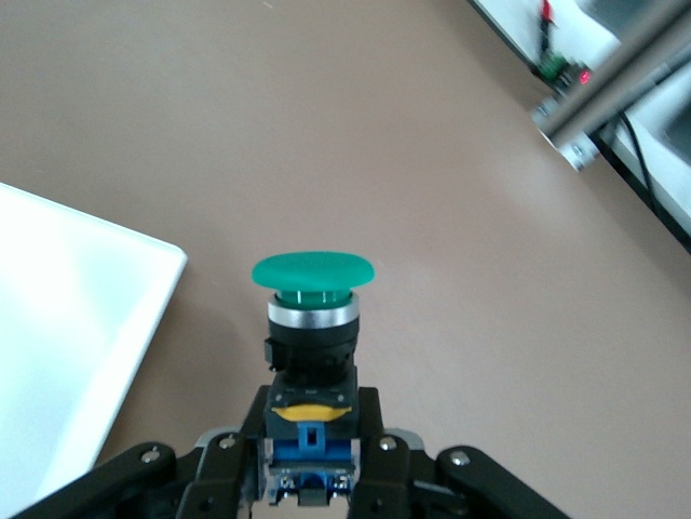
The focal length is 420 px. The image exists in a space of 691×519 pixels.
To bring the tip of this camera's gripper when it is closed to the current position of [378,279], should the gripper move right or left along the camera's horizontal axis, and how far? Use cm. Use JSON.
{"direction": "right", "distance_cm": 4.1}

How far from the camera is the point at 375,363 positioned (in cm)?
40.5

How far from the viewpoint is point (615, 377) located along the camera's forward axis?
41.1 cm

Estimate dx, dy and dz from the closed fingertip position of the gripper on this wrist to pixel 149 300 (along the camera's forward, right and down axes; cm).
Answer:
(17.5, -15.1, -2.8)

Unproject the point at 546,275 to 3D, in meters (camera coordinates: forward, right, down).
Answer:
(0.426, 0.203, 0.014)

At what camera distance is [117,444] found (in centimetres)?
38.1

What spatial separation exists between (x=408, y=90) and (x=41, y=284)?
39.6cm

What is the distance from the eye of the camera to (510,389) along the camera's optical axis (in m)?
0.405

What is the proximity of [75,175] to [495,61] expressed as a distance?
469 millimetres

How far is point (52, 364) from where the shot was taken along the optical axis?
1.067ft

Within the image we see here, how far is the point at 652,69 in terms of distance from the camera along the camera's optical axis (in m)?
0.320

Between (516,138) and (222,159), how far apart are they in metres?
0.315

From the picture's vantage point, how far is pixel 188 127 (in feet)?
1.444

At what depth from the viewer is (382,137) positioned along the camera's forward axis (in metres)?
0.446

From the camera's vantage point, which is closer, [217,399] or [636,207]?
[217,399]

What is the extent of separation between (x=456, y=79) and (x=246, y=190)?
0.856 ft

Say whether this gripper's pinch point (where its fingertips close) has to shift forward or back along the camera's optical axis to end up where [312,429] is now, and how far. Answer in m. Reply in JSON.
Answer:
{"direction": "back", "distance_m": 0.040}

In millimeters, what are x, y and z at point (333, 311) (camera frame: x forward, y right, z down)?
(124, -4, 15)

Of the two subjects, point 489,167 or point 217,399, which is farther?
point 489,167

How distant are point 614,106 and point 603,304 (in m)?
0.191

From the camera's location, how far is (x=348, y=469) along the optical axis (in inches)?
4.86

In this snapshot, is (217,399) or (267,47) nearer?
(217,399)

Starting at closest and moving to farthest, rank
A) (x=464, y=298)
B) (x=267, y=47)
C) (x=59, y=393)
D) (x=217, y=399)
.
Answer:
1. (x=59, y=393)
2. (x=217, y=399)
3. (x=464, y=298)
4. (x=267, y=47)

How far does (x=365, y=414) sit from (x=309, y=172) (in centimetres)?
33.6

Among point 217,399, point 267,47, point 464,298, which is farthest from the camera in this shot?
point 267,47

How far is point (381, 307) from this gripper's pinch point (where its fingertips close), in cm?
25.5

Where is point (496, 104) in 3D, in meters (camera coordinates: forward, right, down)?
(0.458, 0.163, -0.173)
